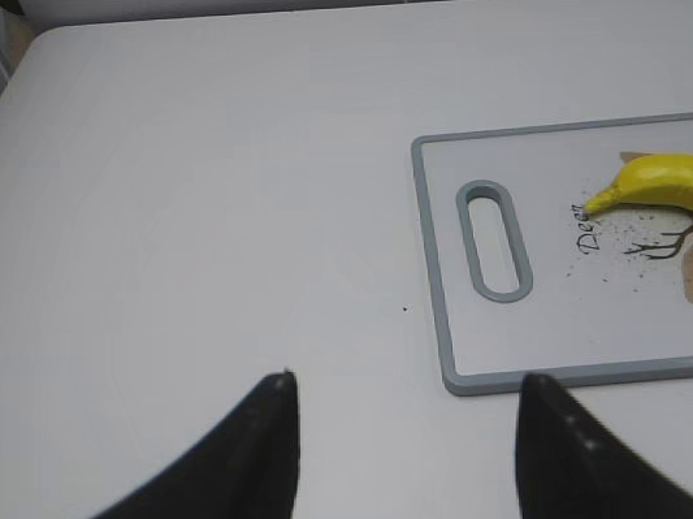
**Question:** How far ahead of the fingertips is the board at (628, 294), measured along the gripper's pointing direction?
A. 0.144 m B. 0.274 m C. 0.076 m
**Answer:** B.

**Question:** side-to-side offset of the board from fingertips
A. 0.144 m right B. 0.144 m left
**Answer:** A.

